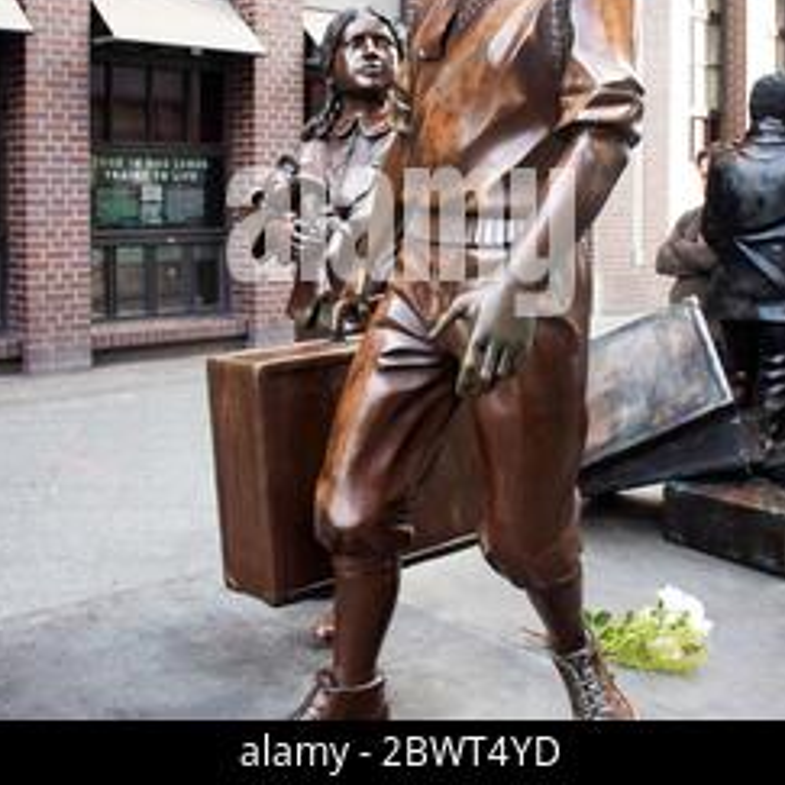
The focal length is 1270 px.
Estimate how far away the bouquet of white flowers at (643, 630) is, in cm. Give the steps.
Endpoints: (591, 628), (712, 628)
Physical span ≈ 31.7 cm
Span in pixels = 712 − 591 = 121 px
Depth = focal length × physical span ÷ span in pixels = 1270 × 31.7 ÷ 121 = 332.7 cm
